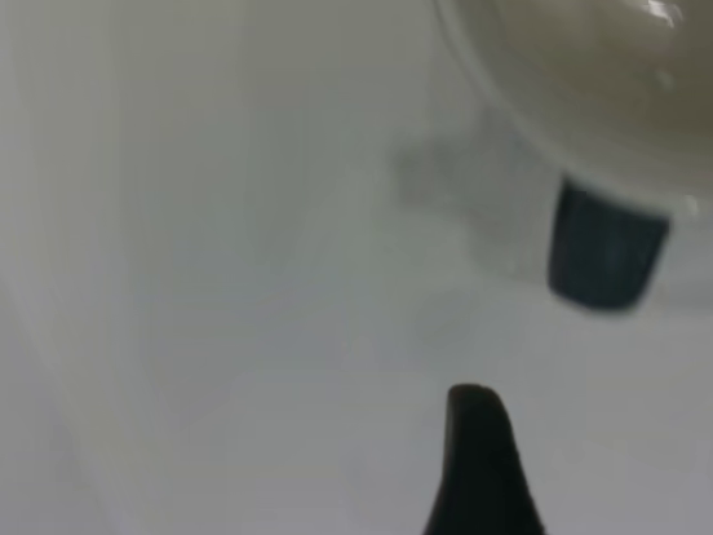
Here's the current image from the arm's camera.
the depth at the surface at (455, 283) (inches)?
9.5 inches
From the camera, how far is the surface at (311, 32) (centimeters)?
21.7 centimeters
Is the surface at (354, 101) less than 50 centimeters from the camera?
yes
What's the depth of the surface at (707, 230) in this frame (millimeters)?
208 millimeters
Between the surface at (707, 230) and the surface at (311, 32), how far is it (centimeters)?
11.7 centimeters
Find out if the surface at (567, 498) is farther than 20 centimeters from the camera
yes
